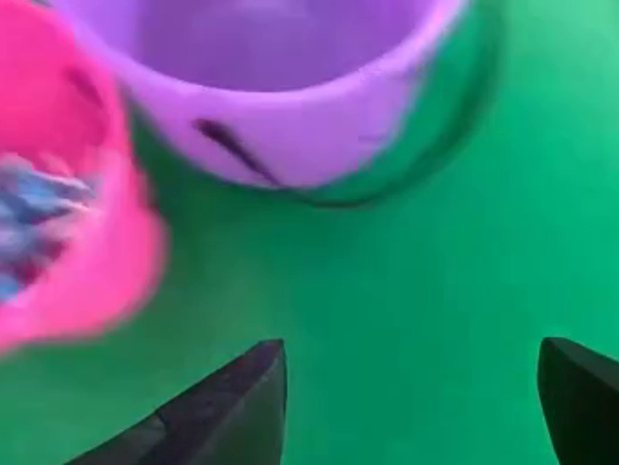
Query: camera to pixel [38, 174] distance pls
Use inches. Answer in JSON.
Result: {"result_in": 12.8}
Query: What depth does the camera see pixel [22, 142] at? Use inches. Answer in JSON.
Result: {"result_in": 12.7}
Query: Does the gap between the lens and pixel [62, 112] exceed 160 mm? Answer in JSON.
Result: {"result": true}
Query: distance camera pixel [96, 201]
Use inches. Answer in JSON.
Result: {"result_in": 8.5}
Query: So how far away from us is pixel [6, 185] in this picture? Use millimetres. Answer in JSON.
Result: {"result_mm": 327}
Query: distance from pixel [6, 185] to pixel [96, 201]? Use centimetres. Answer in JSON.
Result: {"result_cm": 14.0}
